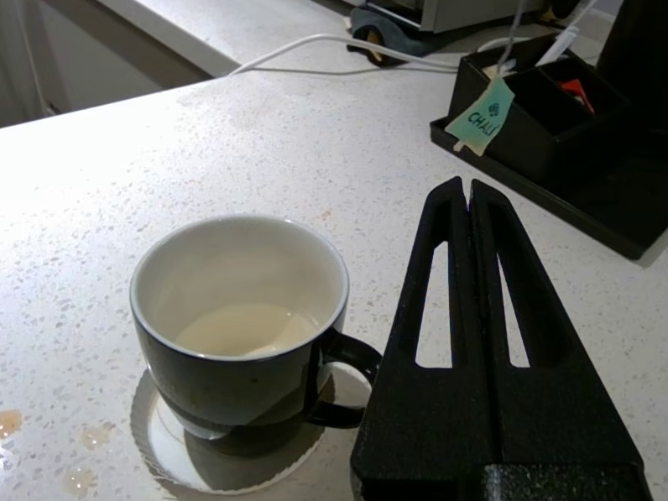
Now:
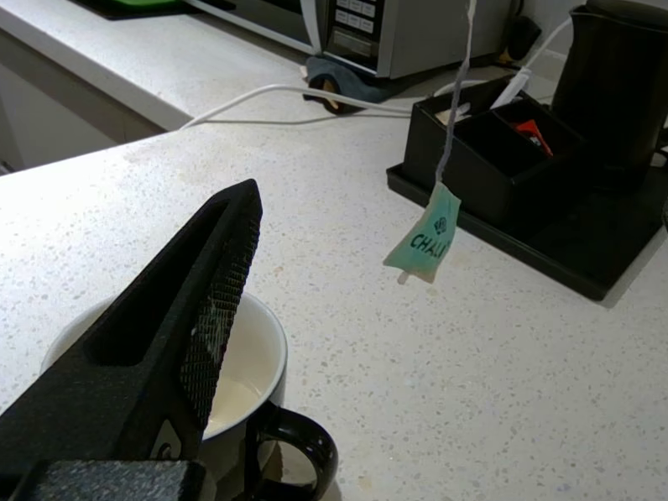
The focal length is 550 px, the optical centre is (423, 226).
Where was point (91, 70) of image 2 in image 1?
[140, 14]
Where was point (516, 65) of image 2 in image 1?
[560, 24]
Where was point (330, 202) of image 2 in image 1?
[374, 152]
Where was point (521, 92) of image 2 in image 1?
[567, 50]
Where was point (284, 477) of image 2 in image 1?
[336, 400]
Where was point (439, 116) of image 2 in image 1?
[486, 71]
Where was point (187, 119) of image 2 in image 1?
[235, 66]
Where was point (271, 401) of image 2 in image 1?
[333, 328]
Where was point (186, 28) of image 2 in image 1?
out of view
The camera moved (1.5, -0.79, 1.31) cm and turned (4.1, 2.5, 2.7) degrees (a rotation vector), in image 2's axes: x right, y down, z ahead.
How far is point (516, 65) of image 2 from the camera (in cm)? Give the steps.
In image 1: (560, 24)
Lens distortion: small
Without the rotation = (560, 24) rotated by (-4.1, -2.5, -2.7) degrees = (523, 64)
Disparity in x = 523 - 516 = 7 px, too small to triangulate
Estimated depth ~ 94.8 cm
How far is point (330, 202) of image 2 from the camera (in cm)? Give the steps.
In image 1: (374, 152)
Lens distortion: small
Without the rotation = (374, 152) rotated by (-4.1, -2.5, -2.7) degrees = (348, 194)
Disparity in x = 348 - 330 = 18 px
Pixels from centre = 348 - 423 = -75 px
Depth = (focal length * move right - pixels from centre * move ahead) / disparity = (550 * 1.5 - (-75) * 1.31) / 18 = (825 - (-98.25)) / 18 = 923.25 / 18 = 51.3 cm
